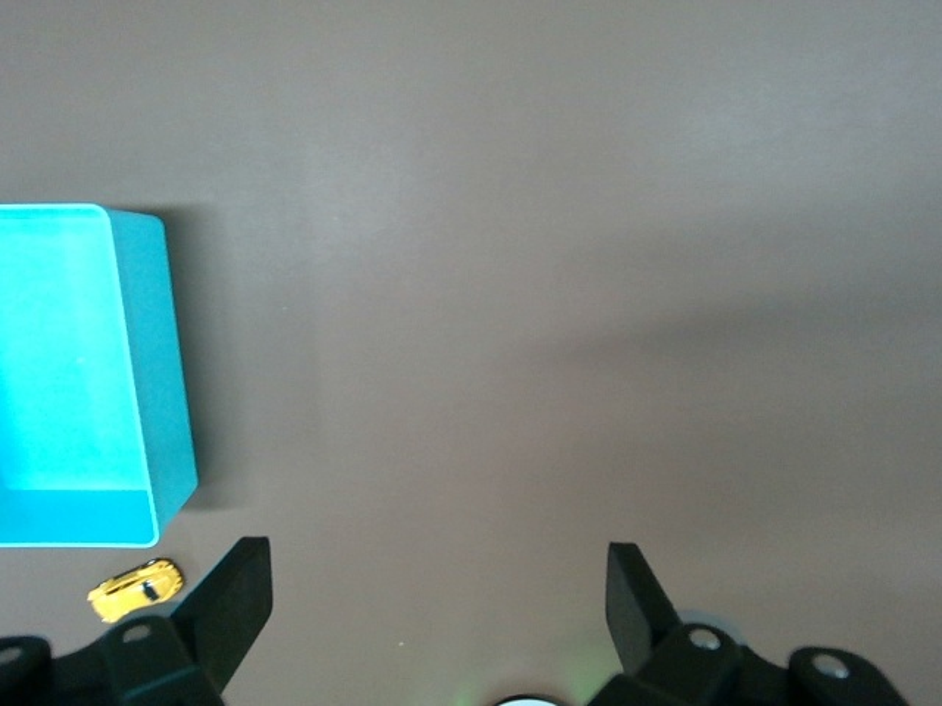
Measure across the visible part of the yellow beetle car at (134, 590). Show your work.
True size ≈ 10.8 cm
Edge pixels: (93, 609), (179, 571)
Size in the image = √((179 - 93)² + (609 - 571)²) = 94 px
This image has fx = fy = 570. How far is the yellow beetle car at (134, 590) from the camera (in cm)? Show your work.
Distance from the camera = focal length × true size / size in the image = 570 × 10.8 / 94 = 65.5 cm
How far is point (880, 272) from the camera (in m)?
0.571
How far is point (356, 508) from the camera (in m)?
0.642
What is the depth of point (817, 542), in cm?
64.4
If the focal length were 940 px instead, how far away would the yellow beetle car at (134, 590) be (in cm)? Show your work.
Distance from the camera = focal length × true size / size in the image = 940 × 10.8 / 94 = 108.0 cm
